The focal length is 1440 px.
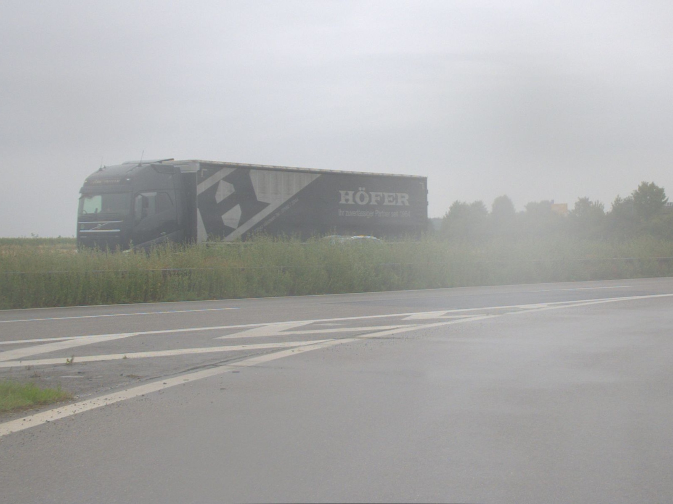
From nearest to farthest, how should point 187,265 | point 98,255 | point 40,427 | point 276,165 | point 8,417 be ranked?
point 40,427 < point 8,417 < point 98,255 < point 187,265 < point 276,165

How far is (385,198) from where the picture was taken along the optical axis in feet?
177

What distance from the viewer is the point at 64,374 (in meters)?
14.7

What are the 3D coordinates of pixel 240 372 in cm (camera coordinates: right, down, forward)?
(-100, 125, 1502)

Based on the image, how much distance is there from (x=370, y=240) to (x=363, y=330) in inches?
808

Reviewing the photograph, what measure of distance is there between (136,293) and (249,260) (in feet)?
15.2

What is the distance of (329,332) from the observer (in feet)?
69.7

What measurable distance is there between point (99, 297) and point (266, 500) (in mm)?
23662

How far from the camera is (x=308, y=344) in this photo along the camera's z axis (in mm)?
18871

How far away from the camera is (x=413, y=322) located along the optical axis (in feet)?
79.1

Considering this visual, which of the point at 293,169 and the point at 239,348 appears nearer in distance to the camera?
the point at 239,348

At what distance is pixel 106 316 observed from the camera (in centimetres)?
2542

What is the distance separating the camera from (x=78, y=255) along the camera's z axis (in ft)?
105

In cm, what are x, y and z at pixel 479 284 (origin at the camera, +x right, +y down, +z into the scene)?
(434, 100, 4361)

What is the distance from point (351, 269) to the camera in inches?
1510

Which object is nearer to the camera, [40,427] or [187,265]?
[40,427]

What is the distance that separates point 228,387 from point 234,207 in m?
33.2

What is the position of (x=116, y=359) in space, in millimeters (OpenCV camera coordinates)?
(-2524, 1222, 16531)

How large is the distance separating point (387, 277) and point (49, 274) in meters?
11.9

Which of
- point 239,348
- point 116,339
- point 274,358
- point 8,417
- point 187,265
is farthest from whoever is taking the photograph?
point 187,265

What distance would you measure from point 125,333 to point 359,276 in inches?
736

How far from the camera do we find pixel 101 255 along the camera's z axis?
3219cm

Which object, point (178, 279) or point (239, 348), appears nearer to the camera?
point (239, 348)
